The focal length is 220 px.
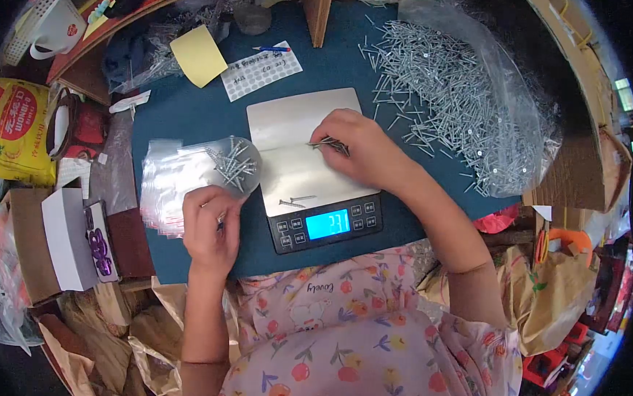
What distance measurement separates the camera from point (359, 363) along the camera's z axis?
0.630 ft

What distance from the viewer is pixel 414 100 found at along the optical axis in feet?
1.116

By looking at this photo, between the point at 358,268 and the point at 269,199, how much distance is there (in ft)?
0.614

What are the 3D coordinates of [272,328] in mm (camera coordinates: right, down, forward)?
(-65, 198, 293)

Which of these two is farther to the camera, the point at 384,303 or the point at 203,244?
the point at 384,303

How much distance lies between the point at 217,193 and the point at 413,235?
299mm

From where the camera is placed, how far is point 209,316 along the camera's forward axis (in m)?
0.241

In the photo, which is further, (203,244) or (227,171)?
(227,171)

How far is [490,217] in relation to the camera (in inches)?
20.85

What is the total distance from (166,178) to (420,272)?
958mm

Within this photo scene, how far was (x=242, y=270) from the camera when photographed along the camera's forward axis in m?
0.317

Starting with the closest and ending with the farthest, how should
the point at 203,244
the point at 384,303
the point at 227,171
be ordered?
the point at 203,244
the point at 227,171
the point at 384,303

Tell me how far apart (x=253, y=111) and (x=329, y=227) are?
196 millimetres

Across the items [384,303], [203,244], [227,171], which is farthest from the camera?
[384,303]

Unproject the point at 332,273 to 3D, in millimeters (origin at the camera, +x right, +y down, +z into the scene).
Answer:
(26, 122, 350)

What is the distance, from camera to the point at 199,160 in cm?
30.9

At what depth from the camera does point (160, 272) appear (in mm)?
293

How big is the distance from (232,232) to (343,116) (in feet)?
0.597

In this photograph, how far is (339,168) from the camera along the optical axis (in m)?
0.271

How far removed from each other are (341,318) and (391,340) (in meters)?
0.092

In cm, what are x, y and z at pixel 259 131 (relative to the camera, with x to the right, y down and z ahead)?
(-7.7, -9.1, 29.0)

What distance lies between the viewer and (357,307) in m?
0.300
